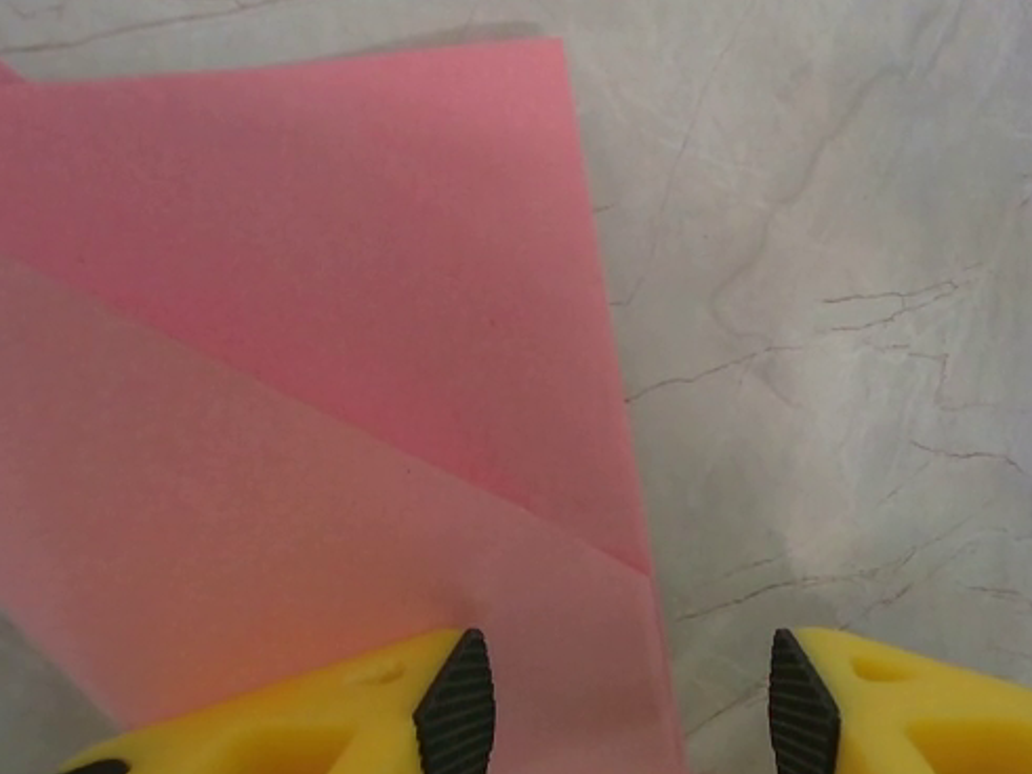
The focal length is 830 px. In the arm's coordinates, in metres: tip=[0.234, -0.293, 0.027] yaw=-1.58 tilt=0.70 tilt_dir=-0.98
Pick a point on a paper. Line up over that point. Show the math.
Paper: at (291, 419)
Where the gripper would land: (578, 640)
Gap right in the picture ≈ -0.032 m
Gap up in the picture ≈ 0.031 m
Picture right, in the arm's axes = (cos(yaw), sin(yaw)) = (cos(-1.58), sin(-1.58)) = (-0.009, -1.000)
Picture up, in the arm's axes = (-sin(yaw), cos(yaw)) = (1.000, -0.009)
Move = gap right · picture right + gap up · picture up = -0.032 · (-0.009, -1.000) + 0.031 · (1.000, -0.009) = (0.031, 0.032) m
Target = tip + move = (0.234, -0.293) + (0.031, 0.032) = (0.265, -0.261) m
Distance to move = √(0.031² + 0.032²) = 0.045 m
Lined up to begin with (within 0.02 m)? 0.045 ≥ 0.02, so no
